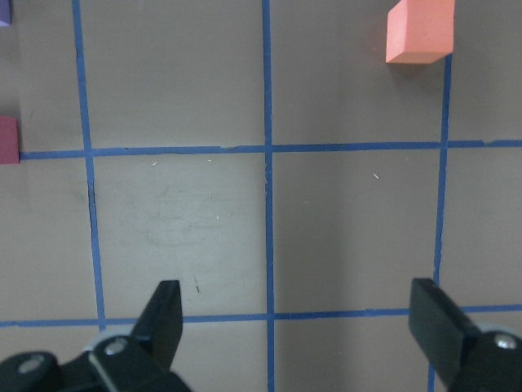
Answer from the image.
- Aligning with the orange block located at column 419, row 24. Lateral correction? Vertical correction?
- right: 6.2 inches / up: 6.8 inches
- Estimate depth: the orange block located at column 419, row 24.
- about 17.3 inches
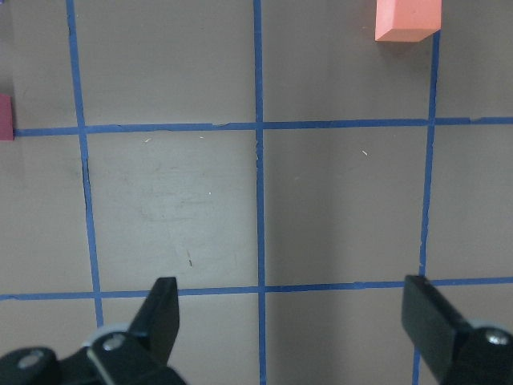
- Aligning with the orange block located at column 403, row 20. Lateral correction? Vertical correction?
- right: 5.8 inches / up: 7.0 inches
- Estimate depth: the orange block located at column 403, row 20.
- about 17.3 inches
